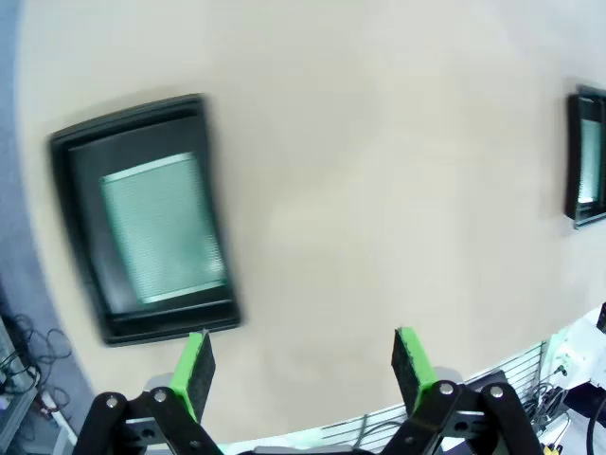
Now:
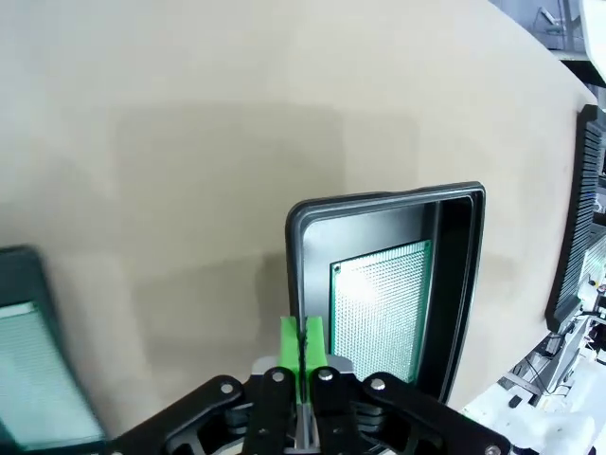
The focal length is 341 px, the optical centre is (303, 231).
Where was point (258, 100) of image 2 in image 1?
[344, 13]
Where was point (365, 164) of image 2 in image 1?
[432, 57]
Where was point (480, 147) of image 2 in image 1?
[534, 53]
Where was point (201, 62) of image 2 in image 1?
out of view
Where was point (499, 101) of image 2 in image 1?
[545, 17]
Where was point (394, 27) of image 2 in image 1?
out of view
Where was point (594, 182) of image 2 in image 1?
out of view
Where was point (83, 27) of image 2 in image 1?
out of view
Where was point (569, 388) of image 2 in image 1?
out of view
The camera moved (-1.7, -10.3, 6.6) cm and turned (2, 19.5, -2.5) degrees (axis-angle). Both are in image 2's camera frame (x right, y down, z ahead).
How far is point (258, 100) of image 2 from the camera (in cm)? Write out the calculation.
In image 1: (344, 13)
Lens distortion: too large to triangulate
Depth by eye ~ 19.3 cm
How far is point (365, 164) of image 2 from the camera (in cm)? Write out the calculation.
In image 1: (432, 57)
Lens distortion: too large to triangulate
Depth by eye ~ 24.5 cm
